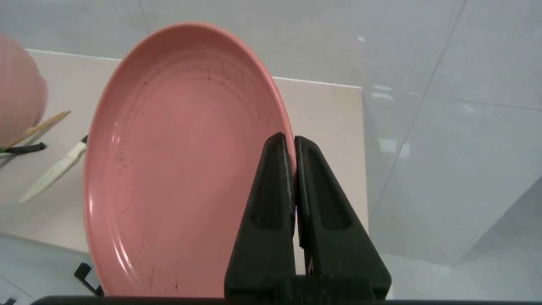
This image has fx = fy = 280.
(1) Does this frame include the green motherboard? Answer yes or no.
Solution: No
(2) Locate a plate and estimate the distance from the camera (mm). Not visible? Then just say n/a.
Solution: <177, 177>, 196mm
